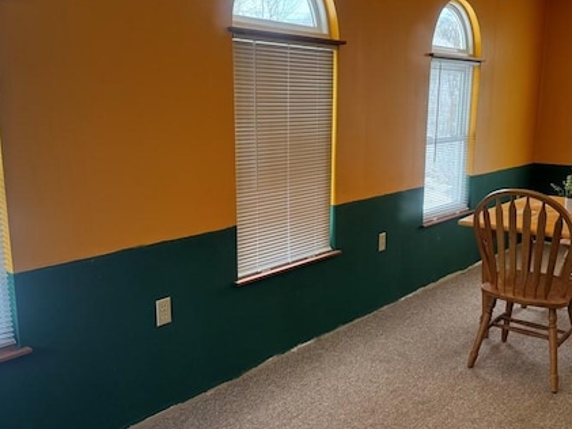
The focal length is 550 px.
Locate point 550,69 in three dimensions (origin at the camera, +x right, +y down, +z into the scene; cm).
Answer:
(246, -134, 500)

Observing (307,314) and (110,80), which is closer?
(110,80)

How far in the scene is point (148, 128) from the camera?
2.17 metres

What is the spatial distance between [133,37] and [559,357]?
258 cm

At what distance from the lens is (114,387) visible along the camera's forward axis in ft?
7.31

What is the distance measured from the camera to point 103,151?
2.05 metres

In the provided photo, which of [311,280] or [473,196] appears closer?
[311,280]

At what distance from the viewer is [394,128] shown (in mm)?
3448

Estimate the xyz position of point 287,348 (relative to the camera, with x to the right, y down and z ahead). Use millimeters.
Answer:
(10, 721, 2966)

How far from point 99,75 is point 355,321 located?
209cm

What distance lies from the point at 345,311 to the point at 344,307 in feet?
0.11

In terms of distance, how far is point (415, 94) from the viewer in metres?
3.57

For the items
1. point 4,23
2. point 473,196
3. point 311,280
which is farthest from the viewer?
point 473,196

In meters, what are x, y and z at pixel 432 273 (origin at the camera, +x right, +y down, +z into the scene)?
(1.10, 0.44, 4.05)

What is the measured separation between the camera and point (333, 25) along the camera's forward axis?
291 cm

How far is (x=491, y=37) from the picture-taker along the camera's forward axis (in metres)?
4.20

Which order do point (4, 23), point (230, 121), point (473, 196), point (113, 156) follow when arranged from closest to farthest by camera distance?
point (4, 23), point (113, 156), point (230, 121), point (473, 196)

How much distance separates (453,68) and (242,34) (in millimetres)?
2064

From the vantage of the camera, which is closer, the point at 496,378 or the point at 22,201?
the point at 22,201

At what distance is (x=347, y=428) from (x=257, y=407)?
418 millimetres

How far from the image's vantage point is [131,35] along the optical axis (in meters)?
2.08

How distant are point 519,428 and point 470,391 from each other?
0.32 meters

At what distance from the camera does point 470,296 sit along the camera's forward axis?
3.79 m
